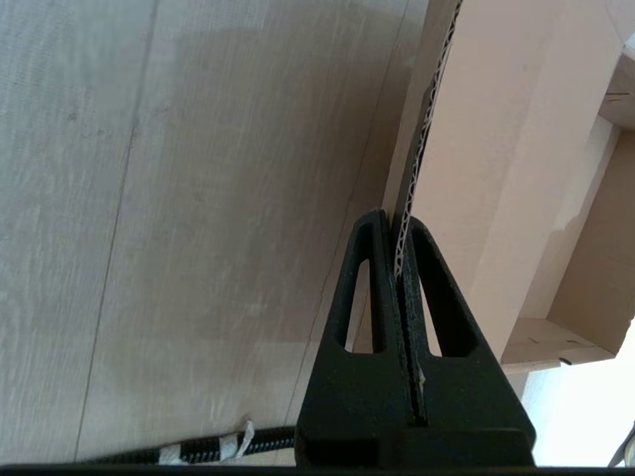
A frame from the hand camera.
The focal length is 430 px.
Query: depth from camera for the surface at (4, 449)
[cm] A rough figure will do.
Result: 39
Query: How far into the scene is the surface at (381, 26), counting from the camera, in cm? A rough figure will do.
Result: 42
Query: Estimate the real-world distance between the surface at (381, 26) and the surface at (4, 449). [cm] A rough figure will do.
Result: 52
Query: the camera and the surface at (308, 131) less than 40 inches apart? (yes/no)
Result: yes
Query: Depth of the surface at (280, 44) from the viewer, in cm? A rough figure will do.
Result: 39
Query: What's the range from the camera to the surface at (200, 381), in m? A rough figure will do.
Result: 0.46
